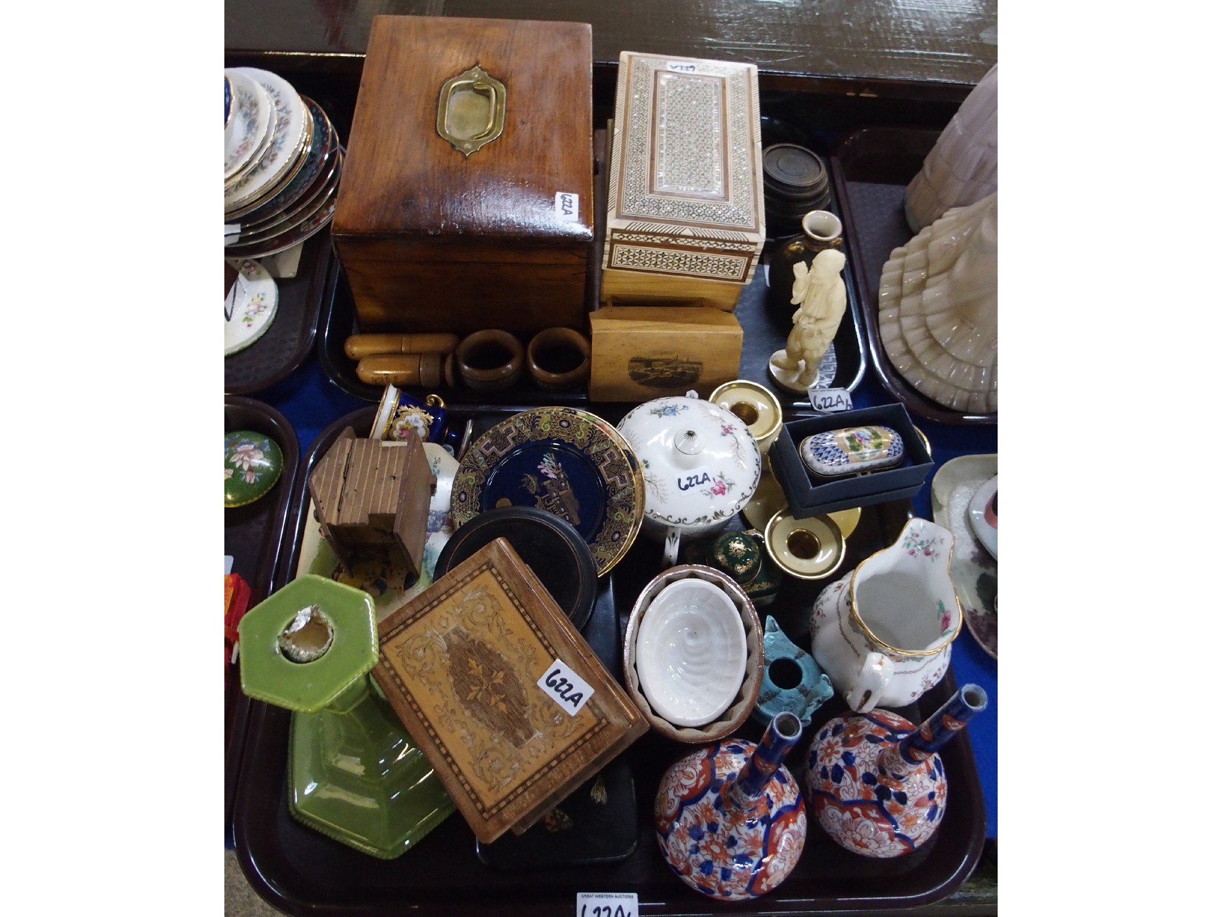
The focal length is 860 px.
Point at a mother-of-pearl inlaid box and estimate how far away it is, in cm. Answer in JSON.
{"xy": [684, 181], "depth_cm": 64.6}
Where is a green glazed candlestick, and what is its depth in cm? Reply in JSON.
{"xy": [339, 718], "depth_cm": 51.4}
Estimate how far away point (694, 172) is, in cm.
65.2
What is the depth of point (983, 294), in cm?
70.6
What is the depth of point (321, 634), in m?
0.411
